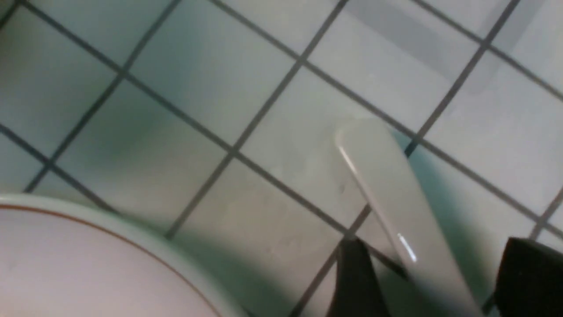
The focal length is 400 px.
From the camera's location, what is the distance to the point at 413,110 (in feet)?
0.422

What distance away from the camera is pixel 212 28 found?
0.134 metres

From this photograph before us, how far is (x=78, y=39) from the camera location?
0.135 metres

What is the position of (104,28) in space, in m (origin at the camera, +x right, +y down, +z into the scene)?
(-0.062, -0.046, 0.135)

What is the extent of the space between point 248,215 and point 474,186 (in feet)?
0.236

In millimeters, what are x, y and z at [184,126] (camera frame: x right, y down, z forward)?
(-34, -13, 130)

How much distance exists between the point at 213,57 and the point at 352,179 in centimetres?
6.1

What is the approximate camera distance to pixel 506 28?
13.1cm

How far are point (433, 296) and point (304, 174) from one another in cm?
5.3

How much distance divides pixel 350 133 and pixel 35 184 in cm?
10.3

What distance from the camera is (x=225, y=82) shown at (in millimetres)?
132

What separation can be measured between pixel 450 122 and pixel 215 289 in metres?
0.088

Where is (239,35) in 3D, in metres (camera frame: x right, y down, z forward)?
(-0.017, -0.043, 0.133)

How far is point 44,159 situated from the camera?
130 millimetres

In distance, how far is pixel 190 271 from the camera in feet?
0.366

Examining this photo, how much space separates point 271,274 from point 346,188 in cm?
3.6

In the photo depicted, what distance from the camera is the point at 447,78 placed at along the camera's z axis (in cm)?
13.0

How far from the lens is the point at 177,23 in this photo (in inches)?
5.30
